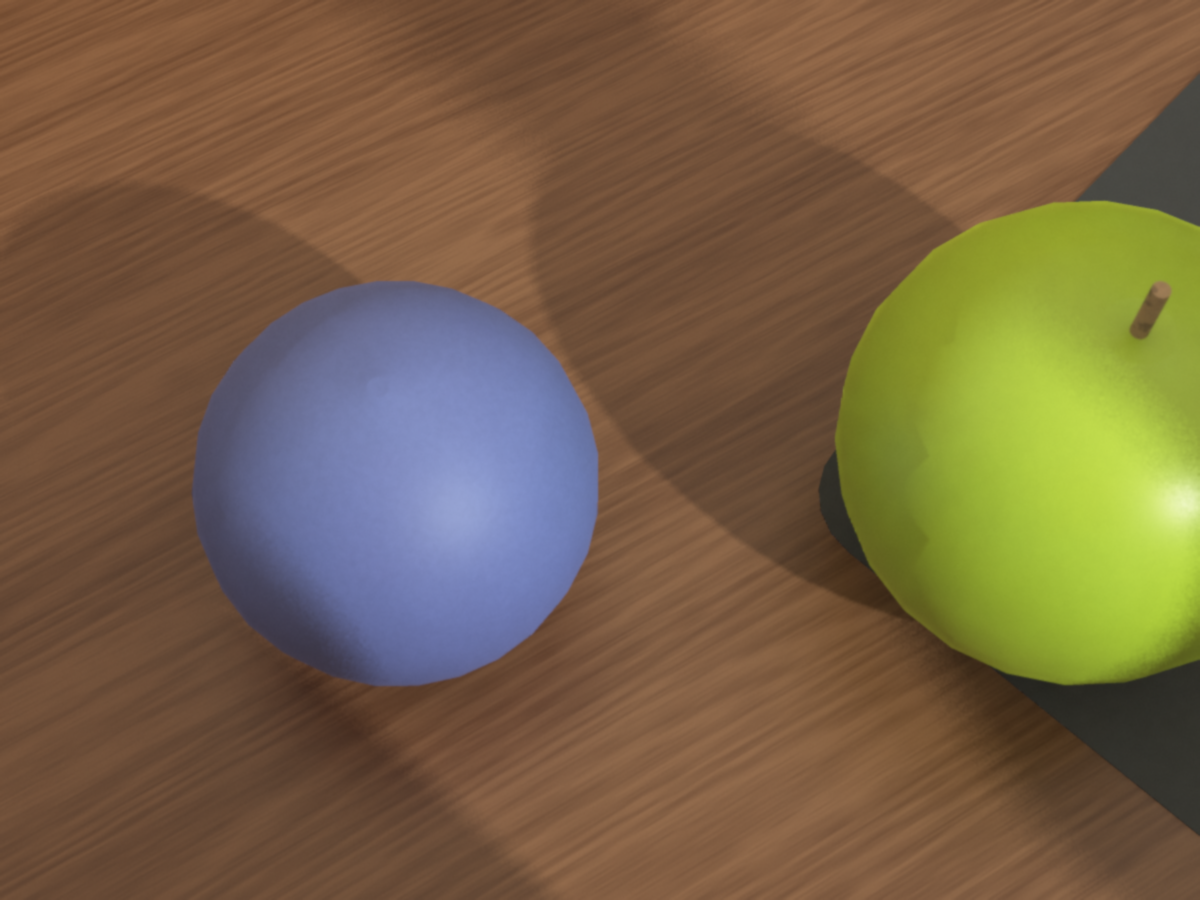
depth of the ball at (x=395, y=483)
Answer: 0.235m.
If I'm looking through this camera, how far away is the surface at (x=404, y=490)?
Answer: 0.235m.
Do you think the surface at (x=446, y=562) or the surface at (x=861, y=45) is closer to the camera?
Answer: The surface at (x=446, y=562).
